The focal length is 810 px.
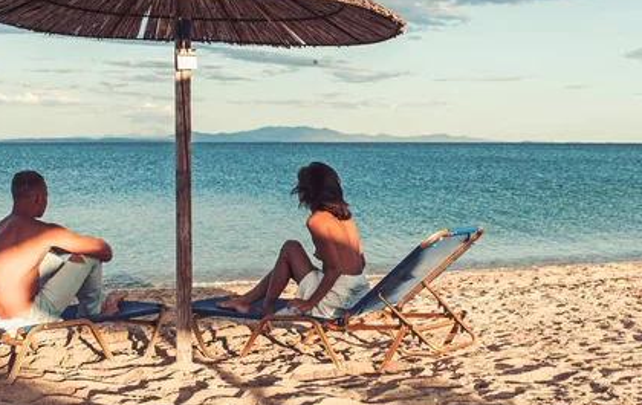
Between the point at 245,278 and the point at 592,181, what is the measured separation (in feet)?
106

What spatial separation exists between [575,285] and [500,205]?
56.9 feet

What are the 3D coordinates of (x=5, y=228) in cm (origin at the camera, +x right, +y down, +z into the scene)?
(-171, 14, 435)

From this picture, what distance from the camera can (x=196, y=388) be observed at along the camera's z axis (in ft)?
13.9

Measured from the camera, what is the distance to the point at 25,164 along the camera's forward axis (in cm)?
5571

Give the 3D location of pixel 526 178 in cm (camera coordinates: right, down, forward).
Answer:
(1092, -131, 4347)

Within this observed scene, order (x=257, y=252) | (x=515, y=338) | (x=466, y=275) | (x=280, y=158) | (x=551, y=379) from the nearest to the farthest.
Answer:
(x=551, y=379), (x=515, y=338), (x=466, y=275), (x=257, y=252), (x=280, y=158)

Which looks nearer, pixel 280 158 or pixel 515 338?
pixel 515 338

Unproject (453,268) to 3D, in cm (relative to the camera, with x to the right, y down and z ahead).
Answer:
(193, 96, 1196)

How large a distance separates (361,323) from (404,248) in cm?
935

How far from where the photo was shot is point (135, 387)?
4.24 m

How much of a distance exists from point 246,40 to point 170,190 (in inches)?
1055

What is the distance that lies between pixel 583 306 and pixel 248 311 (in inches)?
134

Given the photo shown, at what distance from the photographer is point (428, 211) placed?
2356 centimetres

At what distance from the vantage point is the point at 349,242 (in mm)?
4793

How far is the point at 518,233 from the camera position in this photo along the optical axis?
17151 millimetres

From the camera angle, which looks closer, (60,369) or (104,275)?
(60,369)

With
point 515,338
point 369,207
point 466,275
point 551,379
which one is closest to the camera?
point 551,379

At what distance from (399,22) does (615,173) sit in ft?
154

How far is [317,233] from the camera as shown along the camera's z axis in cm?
470

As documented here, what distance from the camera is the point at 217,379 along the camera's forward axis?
14.5 ft

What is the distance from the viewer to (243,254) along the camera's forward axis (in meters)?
13.3

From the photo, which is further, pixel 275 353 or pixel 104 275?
pixel 104 275
